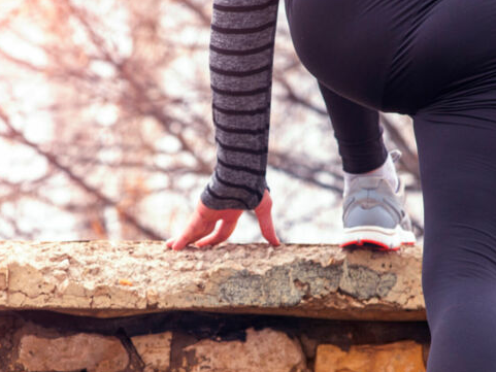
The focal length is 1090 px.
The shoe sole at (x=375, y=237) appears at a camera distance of one hundred fifty centimetres.
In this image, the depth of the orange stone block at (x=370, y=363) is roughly one hundred sixty-two centimetres.
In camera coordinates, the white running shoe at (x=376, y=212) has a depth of one hundred fifty-one centimetres.
